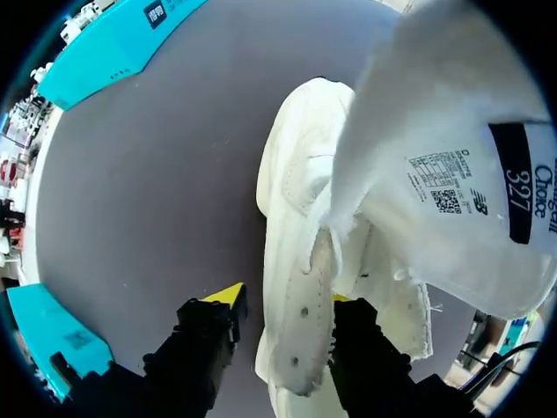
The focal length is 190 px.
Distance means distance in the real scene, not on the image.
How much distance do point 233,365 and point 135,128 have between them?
287 millimetres

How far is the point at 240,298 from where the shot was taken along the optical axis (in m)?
0.094

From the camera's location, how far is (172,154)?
0.158m

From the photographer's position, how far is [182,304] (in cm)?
14.3

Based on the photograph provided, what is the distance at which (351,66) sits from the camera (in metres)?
0.187

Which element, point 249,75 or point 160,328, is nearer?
point 160,328

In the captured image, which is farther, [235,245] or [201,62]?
[201,62]

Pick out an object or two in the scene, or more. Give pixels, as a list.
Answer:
- tongue (437, 156)

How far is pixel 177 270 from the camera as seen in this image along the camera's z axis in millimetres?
146

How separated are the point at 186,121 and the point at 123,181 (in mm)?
98

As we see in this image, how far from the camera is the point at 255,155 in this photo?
0.532 ft

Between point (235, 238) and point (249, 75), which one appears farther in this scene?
point (249, 75)

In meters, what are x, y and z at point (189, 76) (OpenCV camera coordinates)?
(-0.111, -0.168, 0.170)

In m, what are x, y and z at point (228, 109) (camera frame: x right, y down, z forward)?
(-0.051, -0.102, 0.167)

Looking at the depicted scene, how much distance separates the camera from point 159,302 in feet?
0.461

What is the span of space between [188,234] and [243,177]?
0.071m

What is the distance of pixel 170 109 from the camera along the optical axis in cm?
16.3

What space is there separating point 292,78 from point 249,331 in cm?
26.8
